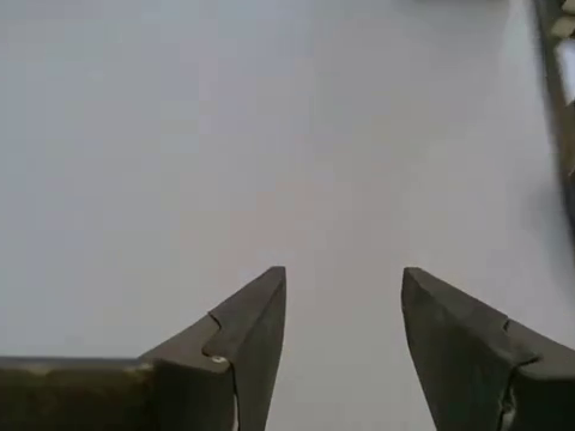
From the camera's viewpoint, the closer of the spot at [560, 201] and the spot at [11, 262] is the spot at [11, 262].
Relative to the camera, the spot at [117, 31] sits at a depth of 351mm.
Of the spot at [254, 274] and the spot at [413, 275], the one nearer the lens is the spot at [413, 275].
